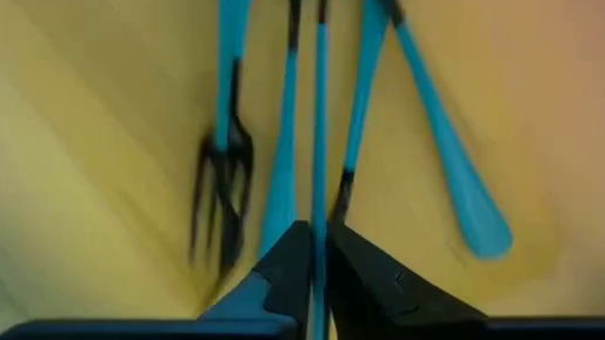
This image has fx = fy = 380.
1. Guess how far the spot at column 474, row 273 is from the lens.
It's roughly 7.1 in from the lens.
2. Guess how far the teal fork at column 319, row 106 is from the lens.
It's roughly 6.0 in from the lens.
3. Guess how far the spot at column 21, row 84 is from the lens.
It's roughly 5.4 in from the lens.
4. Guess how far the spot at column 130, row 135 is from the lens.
It's roughly 5.8 in from the lens.
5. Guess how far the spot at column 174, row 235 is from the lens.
It's roughly 6.2 in from the lens.
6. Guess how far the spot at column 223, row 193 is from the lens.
It's roughly 6.0 in from the lens.
